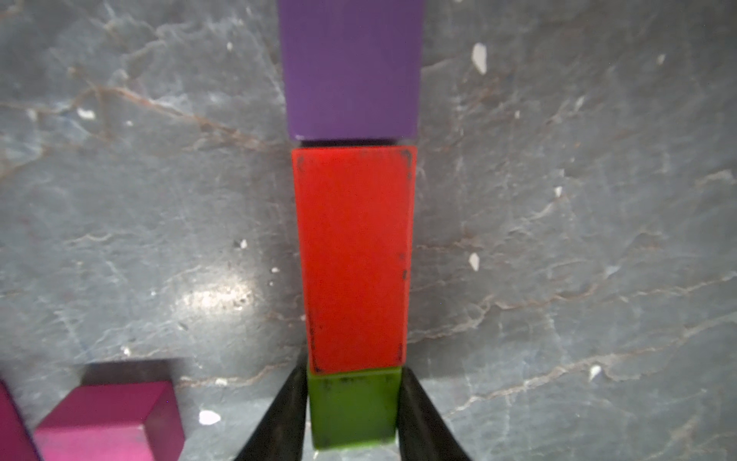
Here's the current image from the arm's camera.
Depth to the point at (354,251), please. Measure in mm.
66 millimetres
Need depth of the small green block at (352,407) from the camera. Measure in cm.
8.1 centimetres
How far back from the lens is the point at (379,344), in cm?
7.5 centimetres
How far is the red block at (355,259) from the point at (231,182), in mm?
40 millimetres
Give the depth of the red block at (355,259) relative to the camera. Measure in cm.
6.6 centimetres
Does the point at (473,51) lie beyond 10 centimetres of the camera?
No
